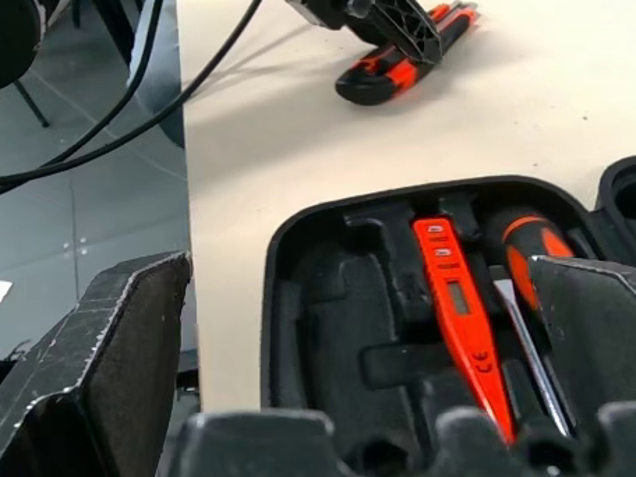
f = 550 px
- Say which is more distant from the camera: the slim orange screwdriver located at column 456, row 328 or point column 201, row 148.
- Probably point column 201, row 148.
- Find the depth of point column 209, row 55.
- It's about 16 inches away.
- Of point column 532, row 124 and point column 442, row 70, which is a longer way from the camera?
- I think point column 442, row 70.
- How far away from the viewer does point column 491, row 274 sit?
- It's 9 inches away.
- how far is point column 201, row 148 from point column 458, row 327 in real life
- approx 8 inches
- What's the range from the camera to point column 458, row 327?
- Its depth is about 8 inches.
